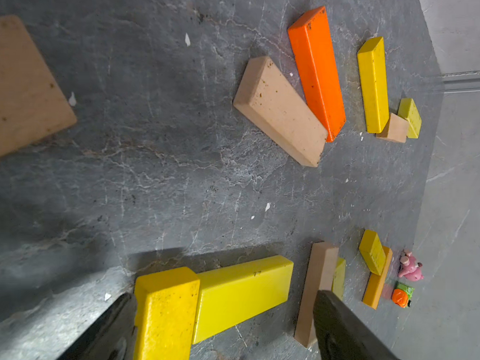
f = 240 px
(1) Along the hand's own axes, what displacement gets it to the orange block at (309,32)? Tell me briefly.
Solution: 54 mm to the right, 95 mm up and 114 mm forward, relative to the hand.
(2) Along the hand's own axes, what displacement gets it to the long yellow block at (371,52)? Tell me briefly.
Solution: 137 mm to the right, 81 mm up and 187 mm forward, relative to the hand.
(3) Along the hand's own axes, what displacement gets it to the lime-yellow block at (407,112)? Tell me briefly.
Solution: 257 mm to the right, 7 mm up and 277 mm forward, relative to the hand.
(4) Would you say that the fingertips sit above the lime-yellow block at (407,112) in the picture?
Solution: No.
